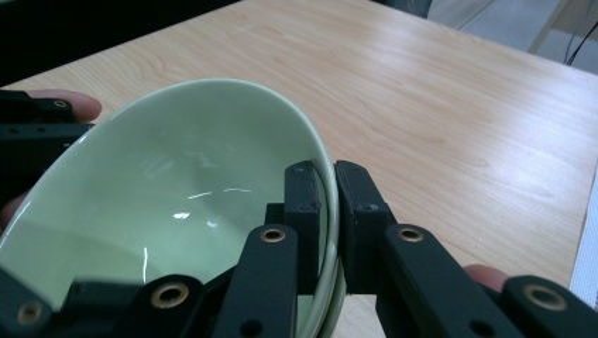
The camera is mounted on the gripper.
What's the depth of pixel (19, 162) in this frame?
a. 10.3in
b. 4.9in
b. 4.9in
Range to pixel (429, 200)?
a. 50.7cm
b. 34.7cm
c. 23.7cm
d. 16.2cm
c. 23.7cm
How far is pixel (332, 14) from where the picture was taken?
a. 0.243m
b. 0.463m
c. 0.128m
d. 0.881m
b. 0.463m
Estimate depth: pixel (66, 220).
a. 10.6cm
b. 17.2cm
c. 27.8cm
a. 10.6cm
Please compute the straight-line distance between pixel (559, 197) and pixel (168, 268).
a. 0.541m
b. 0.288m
b. 0.288m
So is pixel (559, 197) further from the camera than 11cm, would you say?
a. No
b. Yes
b. Yes
